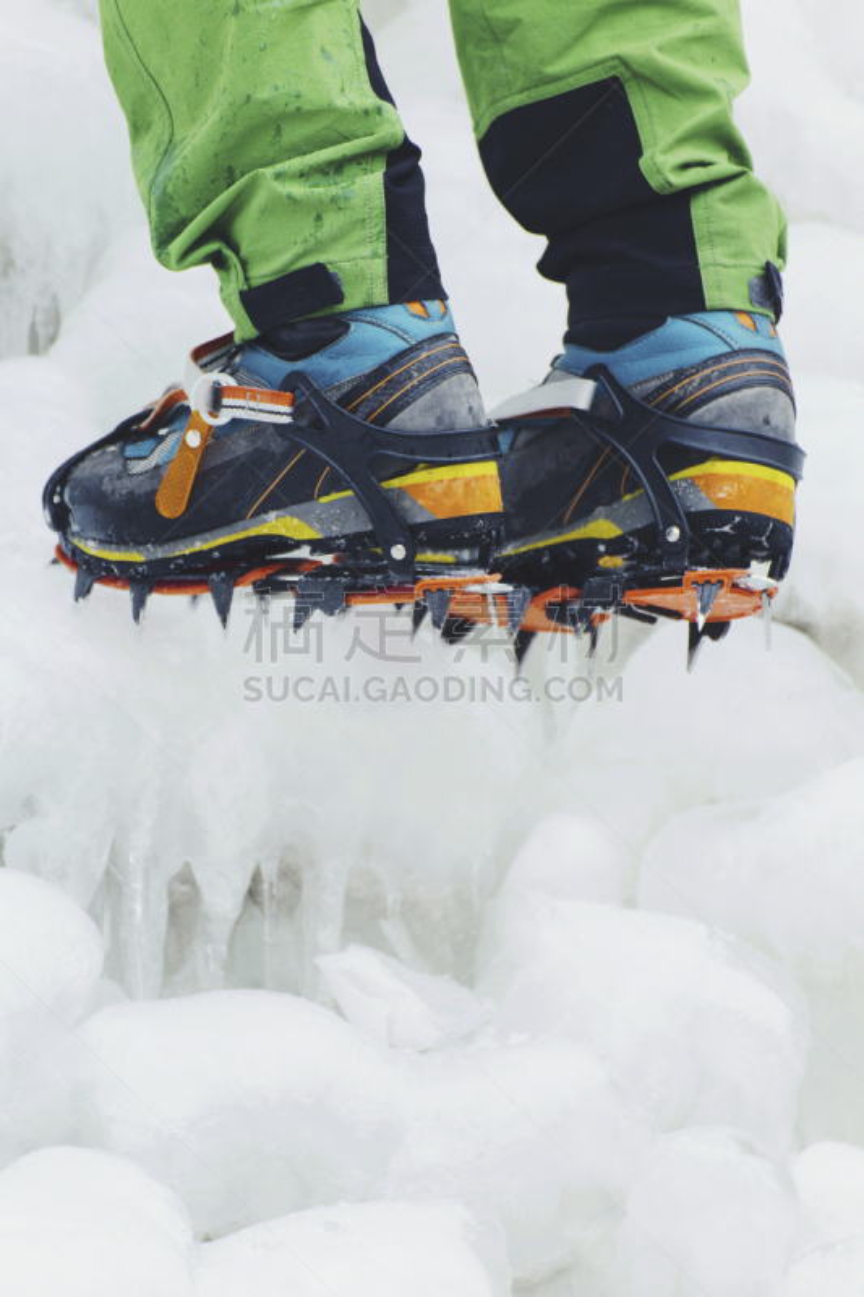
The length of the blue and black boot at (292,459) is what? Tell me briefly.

28.0 cm or so.

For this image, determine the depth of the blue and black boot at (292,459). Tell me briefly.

It's roughly 98.3 cm from the lens.

